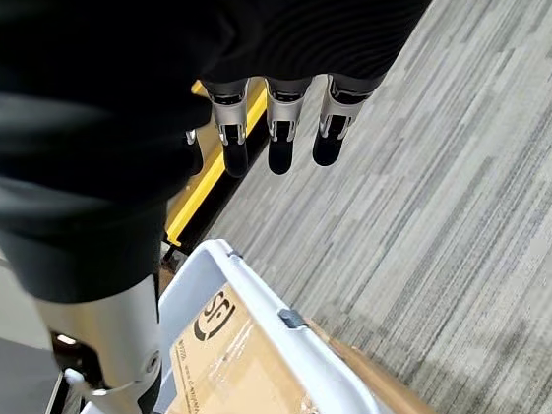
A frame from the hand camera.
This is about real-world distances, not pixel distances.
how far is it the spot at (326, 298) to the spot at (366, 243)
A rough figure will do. Around 16 cm.
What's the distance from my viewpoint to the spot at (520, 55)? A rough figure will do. Around 73 cm.
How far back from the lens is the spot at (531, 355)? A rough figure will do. Around 43 cm.
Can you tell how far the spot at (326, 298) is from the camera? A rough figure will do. Around 74 cm.
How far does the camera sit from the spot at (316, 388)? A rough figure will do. Around 15 cm.
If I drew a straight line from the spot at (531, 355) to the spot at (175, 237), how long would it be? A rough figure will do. Around 128 cm.
